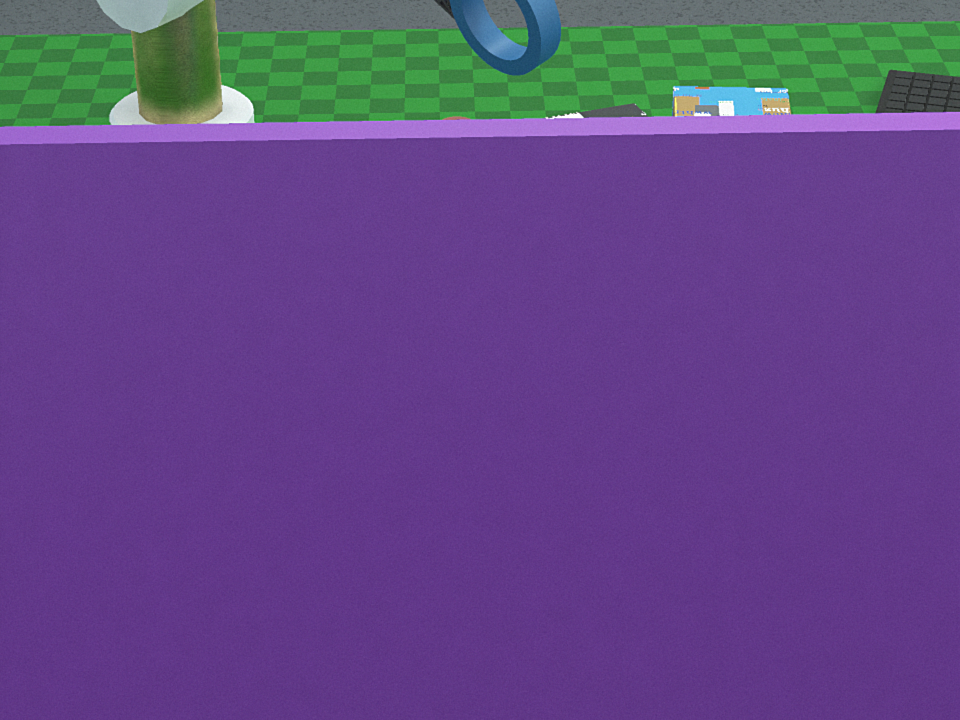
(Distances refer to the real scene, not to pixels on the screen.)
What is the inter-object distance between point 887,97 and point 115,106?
75.4cm

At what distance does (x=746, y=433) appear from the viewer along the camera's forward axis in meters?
1.105

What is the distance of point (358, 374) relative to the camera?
108.1 centimetres

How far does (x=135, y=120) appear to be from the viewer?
6.555 ft

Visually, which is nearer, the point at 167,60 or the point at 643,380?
the point at 643,380

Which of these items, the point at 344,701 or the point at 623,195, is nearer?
the point at 623,195

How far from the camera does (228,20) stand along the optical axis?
4.083m

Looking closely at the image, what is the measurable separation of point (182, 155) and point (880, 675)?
49.4 cm

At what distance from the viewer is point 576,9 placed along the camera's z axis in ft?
13.517

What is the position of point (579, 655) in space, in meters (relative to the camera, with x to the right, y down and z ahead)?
(0.056, 0.165, 1.179)

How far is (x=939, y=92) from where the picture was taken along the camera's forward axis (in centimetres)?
208.5

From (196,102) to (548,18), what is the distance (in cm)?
42.5

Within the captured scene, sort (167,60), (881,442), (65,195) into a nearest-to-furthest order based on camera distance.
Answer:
1. (65,195)
2. (881,442)
3. (167,60)

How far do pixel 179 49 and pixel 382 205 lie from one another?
3.175 ft

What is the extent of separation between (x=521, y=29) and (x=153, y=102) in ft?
1.549

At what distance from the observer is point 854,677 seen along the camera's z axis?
1.192m

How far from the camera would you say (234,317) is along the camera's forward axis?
106.1 cm

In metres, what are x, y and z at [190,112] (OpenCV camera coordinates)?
(-0.272, -0.232, 1.982)

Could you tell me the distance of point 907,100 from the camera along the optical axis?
2077 mm

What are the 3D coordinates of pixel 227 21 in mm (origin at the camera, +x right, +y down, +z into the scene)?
(-488, -654, 4078)

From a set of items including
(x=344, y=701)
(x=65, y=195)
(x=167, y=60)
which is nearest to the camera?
(x=65, y=195)

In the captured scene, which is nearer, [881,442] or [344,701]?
[881,442]

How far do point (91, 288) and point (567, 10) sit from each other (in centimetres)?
315.3
